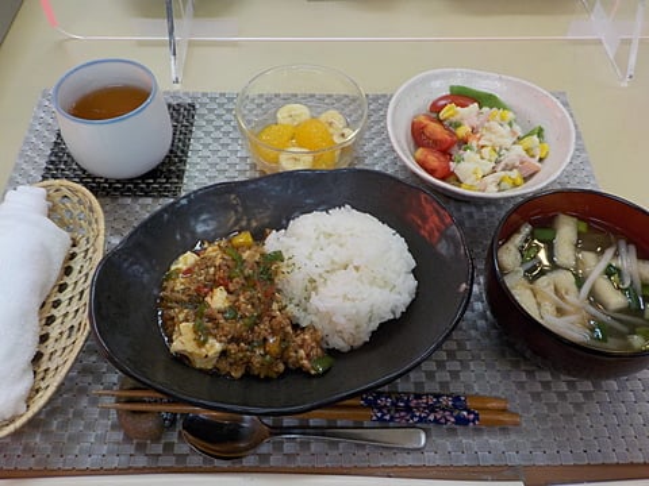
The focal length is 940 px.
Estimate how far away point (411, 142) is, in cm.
66.4
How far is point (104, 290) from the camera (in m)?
0.538
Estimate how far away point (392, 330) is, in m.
0.560
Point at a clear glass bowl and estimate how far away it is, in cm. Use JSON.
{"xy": [317, 101], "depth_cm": 71.6}
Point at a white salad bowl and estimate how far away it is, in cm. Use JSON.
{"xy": [511, 95], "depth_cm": 68.6}
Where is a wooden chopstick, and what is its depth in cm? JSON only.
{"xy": [325, 413], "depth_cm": 52.9}
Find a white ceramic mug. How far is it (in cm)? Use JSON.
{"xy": [115, 132], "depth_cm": 61.4}
